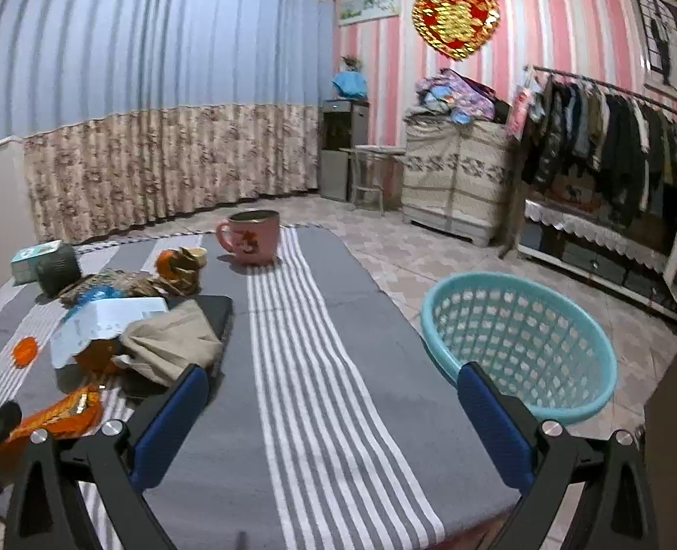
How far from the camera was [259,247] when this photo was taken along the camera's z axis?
412 millimetres

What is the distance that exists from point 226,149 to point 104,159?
1097 mm

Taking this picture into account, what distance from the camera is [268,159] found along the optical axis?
2722 mm

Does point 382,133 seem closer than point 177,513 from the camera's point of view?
No

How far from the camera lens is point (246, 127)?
2.434 meters

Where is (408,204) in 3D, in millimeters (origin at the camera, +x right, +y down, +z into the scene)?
(541, -546, 2269)

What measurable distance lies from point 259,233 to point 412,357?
0.844 feet

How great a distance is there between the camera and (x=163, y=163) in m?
2.028

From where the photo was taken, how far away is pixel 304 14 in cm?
222.8

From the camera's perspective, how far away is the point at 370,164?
267.4 centimetres

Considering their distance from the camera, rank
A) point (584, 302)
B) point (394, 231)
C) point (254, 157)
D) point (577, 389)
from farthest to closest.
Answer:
point (254, 157)
point (394, 231)
point (584, 302)
point (577, 389)

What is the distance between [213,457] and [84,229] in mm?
2446

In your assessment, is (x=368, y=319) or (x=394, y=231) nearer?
(x=368, y=319)

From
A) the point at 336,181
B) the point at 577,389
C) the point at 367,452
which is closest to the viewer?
the point at 367,452

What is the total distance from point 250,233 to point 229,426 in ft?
0.892

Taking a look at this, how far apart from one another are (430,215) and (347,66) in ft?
5.925

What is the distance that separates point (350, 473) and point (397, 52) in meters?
3.099

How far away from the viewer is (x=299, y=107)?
8.781 feet

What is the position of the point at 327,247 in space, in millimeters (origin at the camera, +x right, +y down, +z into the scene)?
(-17, -46, 503)

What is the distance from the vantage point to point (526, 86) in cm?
137.6

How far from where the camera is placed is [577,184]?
1614mm

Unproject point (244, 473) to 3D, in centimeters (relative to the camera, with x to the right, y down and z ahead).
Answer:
(-5.8, 12.3, 15.2)

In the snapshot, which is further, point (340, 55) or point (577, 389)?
point (340, 55)
